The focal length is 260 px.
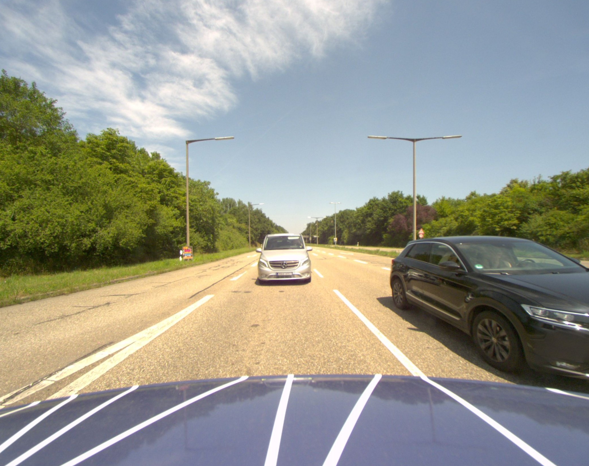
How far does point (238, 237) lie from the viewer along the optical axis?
63613mm

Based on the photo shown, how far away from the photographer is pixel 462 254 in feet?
12.7

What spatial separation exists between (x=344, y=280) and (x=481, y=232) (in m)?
28.0

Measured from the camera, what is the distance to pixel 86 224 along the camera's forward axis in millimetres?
13756

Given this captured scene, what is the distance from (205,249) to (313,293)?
98.6 ft

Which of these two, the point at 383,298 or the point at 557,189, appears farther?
the point at 557,189

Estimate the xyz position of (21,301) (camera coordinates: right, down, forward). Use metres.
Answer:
(-7.62, 1.90, 7.03)

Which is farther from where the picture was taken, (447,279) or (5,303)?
(5,303)

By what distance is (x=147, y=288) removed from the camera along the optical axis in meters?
9.42

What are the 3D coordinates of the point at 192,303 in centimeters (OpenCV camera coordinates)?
(-286, 197, 713)

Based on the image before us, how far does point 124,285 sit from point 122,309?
4397 millimetres

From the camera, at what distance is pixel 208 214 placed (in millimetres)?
35913

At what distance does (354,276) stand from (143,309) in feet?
26.7

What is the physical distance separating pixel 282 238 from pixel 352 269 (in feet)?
18.1

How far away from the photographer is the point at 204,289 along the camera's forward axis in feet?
29.9

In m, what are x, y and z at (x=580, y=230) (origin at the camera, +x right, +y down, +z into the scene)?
(25.09, -0.19, 23.07)

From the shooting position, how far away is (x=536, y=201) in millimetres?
28779

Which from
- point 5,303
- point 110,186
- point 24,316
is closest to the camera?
point 24,316

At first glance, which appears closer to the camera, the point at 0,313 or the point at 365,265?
the point at 0,313

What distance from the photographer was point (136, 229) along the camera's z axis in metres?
14.7

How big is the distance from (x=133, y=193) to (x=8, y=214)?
21.7 ft

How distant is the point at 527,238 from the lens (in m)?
27.7

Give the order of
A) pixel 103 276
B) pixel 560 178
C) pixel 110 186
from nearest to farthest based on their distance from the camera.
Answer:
pixel 103 276 < pixel 110 186 < pixel 560 178
